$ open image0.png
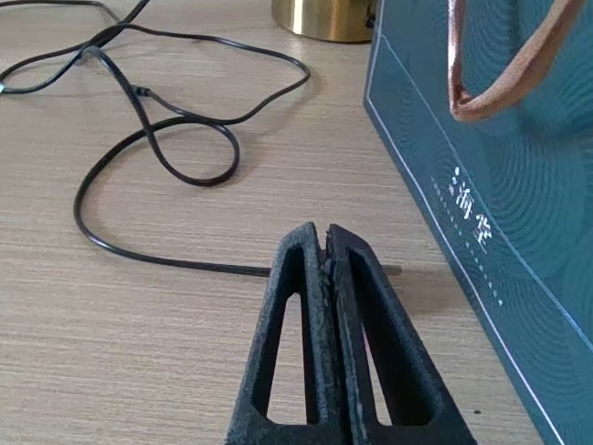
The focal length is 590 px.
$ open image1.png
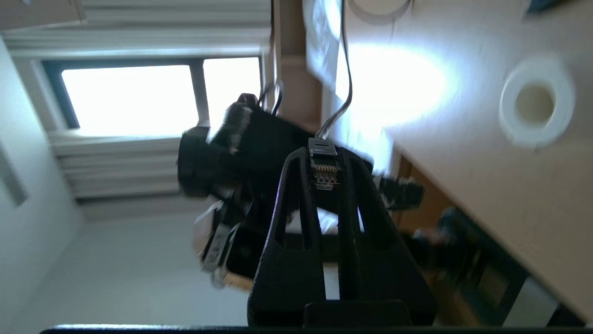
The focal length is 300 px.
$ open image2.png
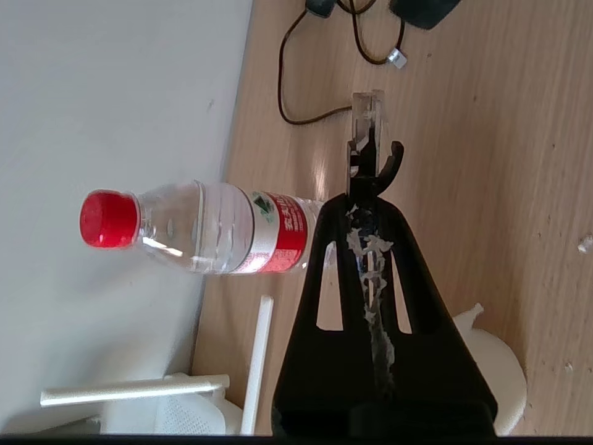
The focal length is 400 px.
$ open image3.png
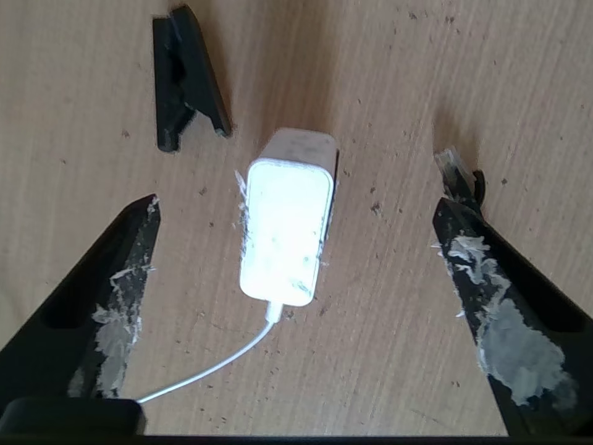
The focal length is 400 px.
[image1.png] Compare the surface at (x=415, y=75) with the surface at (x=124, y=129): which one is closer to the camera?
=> The surface at (x=415, y=75)
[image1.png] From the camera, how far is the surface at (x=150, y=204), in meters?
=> 3.048 meters
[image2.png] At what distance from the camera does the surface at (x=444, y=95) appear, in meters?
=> 0.326 meters
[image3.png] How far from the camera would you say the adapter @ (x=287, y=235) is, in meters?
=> 0.133 meters
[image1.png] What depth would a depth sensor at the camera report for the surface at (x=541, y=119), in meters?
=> 0.266 meters
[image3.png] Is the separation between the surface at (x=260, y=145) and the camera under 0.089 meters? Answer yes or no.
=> No
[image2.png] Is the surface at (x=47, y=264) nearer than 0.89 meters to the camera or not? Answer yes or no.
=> Yes
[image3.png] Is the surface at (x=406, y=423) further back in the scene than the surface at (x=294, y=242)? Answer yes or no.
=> Yes
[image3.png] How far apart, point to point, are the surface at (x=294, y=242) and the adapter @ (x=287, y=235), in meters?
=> 0.003 meters
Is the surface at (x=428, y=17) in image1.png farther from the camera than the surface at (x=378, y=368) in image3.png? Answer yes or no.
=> Yes
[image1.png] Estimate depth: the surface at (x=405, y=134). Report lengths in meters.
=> 0.690 meters
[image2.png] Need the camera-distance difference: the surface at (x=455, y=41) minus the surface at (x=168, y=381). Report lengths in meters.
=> -0.102 meters
